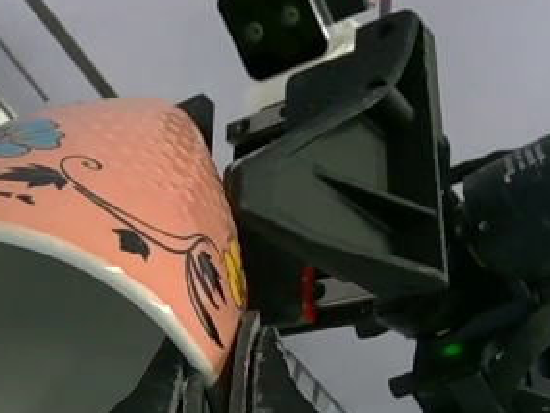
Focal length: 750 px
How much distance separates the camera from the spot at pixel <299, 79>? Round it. 30 cm
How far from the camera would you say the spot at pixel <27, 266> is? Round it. 16 cm
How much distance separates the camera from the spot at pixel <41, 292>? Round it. 16 cm
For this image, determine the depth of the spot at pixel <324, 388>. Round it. 74 cm
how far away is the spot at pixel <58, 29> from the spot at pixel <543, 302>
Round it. 34 cm
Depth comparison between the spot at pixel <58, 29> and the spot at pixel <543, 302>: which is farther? The spot at pixel <58, 29>
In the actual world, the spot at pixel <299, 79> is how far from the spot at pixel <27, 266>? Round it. 16 cm
